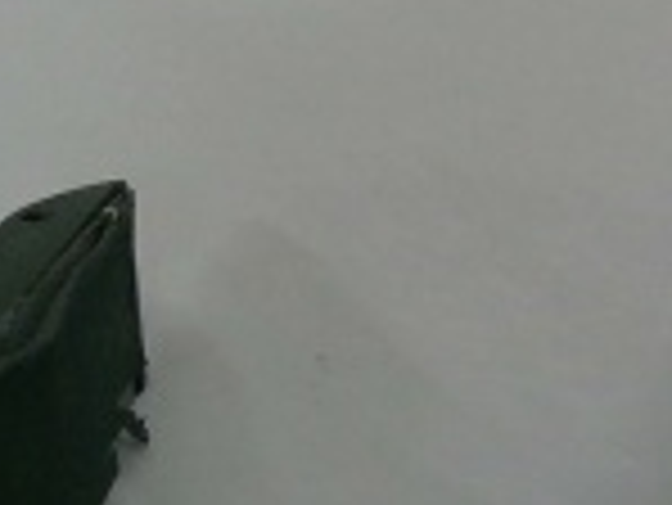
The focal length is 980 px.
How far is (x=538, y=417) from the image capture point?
0.339 ft

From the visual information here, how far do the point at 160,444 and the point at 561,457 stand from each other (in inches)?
1.64

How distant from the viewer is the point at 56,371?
0.074 m

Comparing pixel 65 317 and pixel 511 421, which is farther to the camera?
pixel 511 421

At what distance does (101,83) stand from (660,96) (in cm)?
7.0

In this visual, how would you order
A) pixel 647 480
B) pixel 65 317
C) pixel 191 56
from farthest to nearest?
pixel 191 56 > pixel 647 480 > pixel 65 317

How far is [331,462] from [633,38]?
0.216 feet

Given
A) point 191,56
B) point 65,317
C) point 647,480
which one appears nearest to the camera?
point 65,317

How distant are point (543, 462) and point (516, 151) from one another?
3.7 centimetres

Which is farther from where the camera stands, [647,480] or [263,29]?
[263,29]

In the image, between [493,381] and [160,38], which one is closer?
[493,381]

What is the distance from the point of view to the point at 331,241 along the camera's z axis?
0.373 ft

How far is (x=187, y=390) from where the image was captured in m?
0.107

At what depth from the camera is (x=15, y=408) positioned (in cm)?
6.8

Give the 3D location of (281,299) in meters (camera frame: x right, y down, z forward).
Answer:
(-0.006, 0.005, 0.111)

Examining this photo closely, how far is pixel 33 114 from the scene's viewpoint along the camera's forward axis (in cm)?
12.4

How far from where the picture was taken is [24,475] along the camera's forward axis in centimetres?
7.0

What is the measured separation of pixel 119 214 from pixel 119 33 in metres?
0.049

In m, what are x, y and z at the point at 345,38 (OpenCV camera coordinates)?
(0.001, -0.028, 0.126)

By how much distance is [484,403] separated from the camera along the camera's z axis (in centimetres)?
10.4

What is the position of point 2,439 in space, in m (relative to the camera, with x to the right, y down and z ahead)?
(-0.022, 0.012, 0.066)

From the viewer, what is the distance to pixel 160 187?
11.8cm
